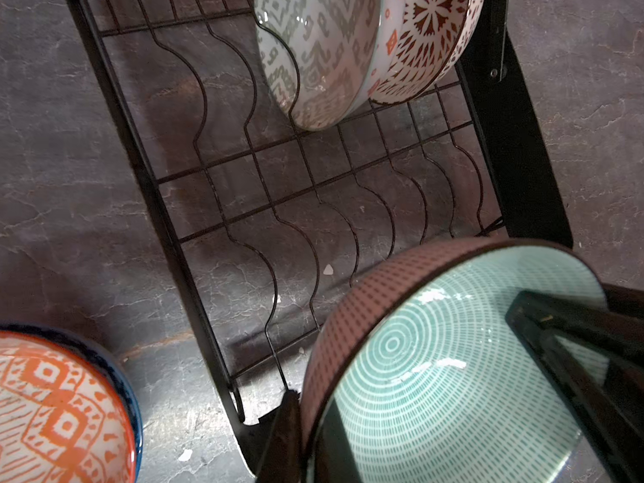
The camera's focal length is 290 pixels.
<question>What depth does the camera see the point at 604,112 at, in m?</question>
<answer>Roughly 0.394 metres</answer>
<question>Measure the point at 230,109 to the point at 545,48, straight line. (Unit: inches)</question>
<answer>Roughly 15.1 inches</answer>
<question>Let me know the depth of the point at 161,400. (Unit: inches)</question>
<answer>Roughly 7.5 inches</answer>
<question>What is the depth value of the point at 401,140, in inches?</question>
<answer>Roughly 10.8 inches</answer>
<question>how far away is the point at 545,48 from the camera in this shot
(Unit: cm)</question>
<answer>Roughly 35.8 centimetres</answer>
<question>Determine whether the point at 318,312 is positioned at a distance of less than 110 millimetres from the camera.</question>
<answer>No</answer>
